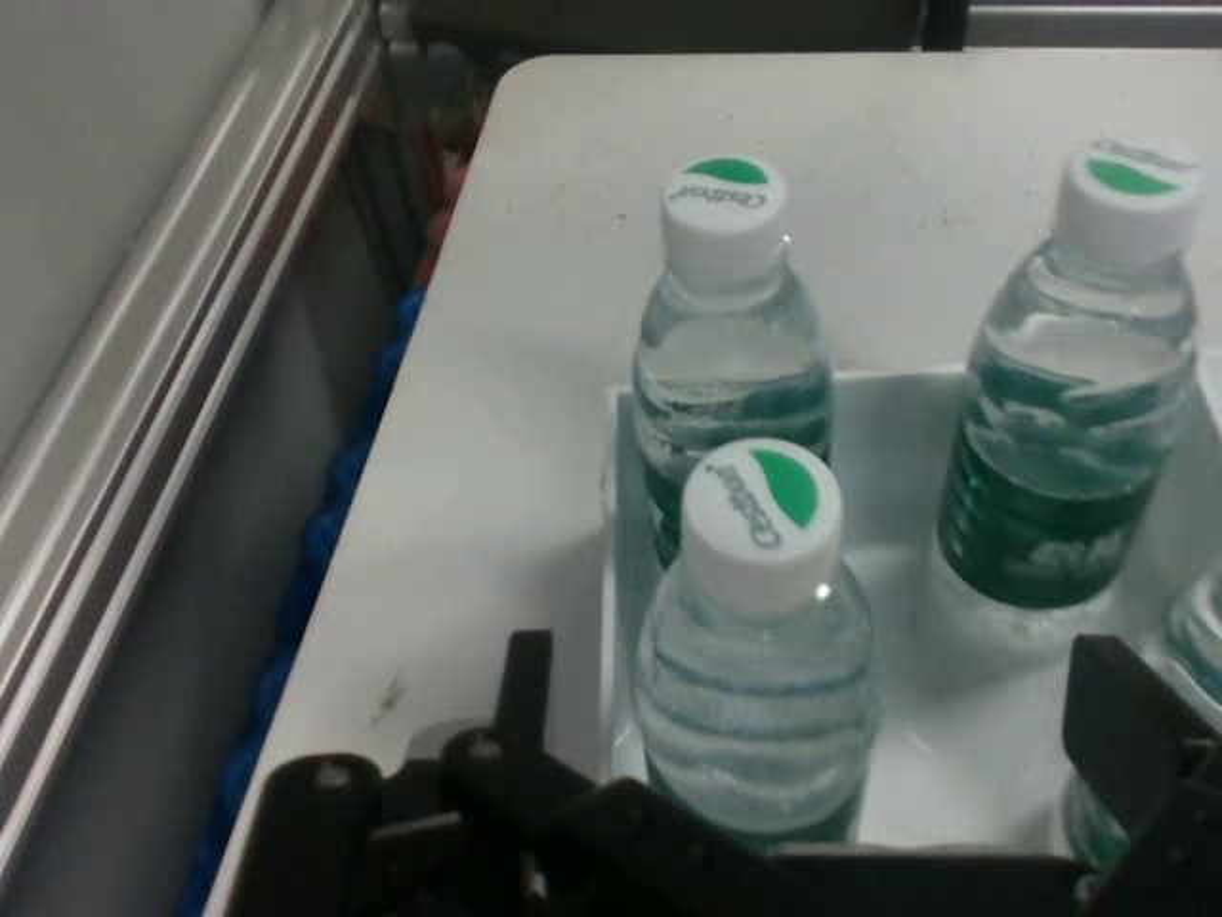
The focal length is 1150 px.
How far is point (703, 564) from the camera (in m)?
0.23
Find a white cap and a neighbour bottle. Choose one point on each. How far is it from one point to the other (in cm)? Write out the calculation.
White cap: at (760, 501), depth ≈ 22.9 cm
Neighbour bottle: at (753, 686), depth ≈ 24.8 cm
Gap in the image plane ≈ 4.0 cm
Depth gap = 24.8 − 22.9 = 1.9 cm
Total distance = √(gap in the image plane² + depth gap²) = √(4.0² + 1.9²) = 4.4 cm
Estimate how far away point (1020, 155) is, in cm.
57.0
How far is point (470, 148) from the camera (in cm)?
93.6
